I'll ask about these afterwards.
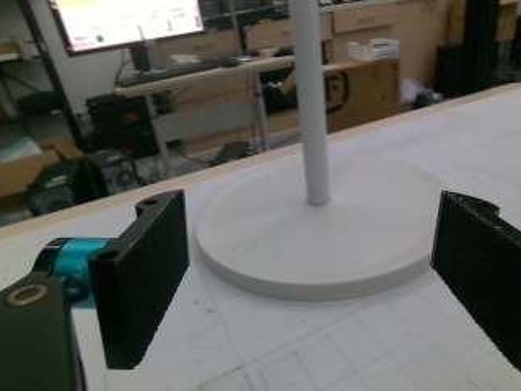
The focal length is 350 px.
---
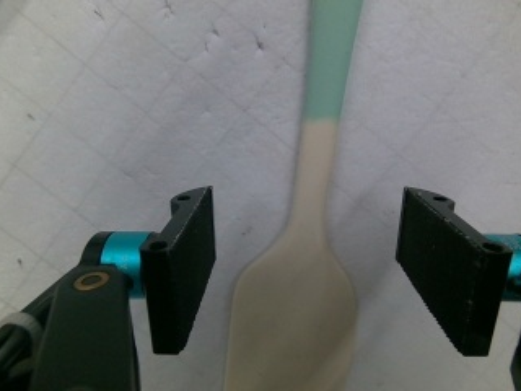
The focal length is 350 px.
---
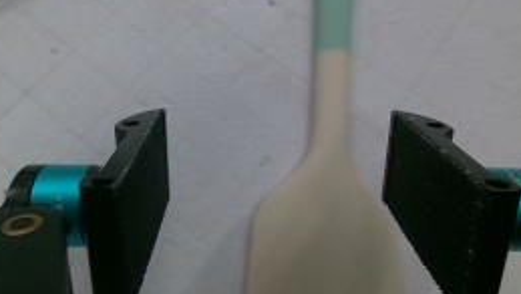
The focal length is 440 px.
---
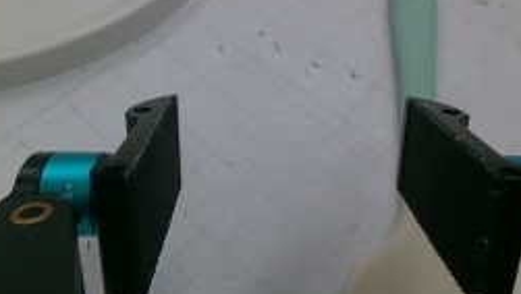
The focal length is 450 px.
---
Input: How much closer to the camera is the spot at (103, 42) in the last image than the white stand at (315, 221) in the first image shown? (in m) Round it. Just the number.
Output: 0.1
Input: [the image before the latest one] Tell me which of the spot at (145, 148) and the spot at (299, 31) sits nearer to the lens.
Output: spot at (145, 148)
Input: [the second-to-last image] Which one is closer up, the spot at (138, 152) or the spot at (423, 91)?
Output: spot at (138, 152)
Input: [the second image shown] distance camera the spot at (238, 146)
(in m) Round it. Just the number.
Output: 0.1
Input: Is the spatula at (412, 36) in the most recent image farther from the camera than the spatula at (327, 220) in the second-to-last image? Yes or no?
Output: Yes.
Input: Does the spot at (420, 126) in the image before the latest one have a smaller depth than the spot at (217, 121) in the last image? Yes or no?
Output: Yes.
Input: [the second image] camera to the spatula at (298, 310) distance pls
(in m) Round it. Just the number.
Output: 0.1
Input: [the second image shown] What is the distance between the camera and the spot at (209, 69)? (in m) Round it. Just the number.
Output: 0.1
